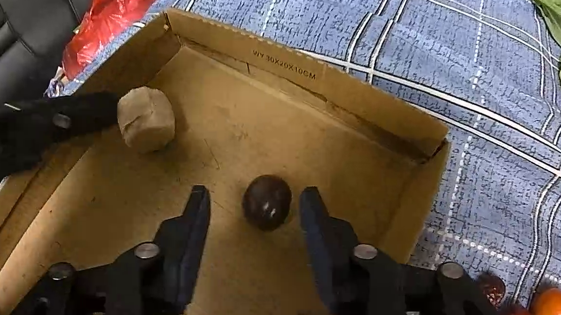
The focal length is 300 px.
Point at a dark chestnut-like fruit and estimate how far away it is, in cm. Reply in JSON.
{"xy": [266, 201], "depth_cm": 13.8}
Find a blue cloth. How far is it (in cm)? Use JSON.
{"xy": [415, 1], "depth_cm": 21.3}
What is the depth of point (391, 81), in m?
0.160
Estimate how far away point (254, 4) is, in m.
0.215
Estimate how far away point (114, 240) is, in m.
0.153
